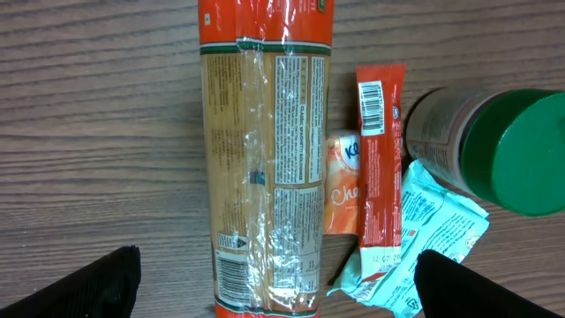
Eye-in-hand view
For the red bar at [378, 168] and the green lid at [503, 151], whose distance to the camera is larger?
red bar
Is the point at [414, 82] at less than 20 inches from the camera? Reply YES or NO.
YES
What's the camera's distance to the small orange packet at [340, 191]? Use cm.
19.9
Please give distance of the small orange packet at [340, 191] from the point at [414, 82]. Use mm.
99
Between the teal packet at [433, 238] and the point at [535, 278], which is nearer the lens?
teal packet at [433, 238]
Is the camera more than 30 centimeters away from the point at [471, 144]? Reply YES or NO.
NO
